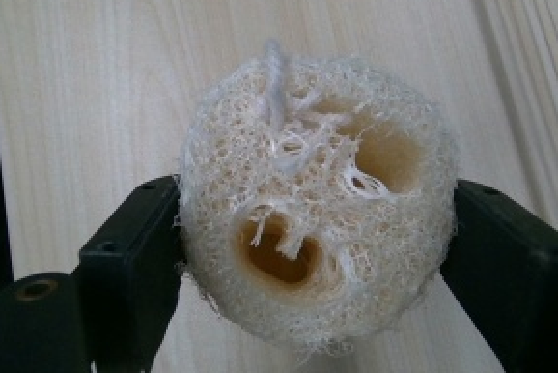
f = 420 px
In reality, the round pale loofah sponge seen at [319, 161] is 2 inches wide.
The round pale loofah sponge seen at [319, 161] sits 3 inches from the camera.
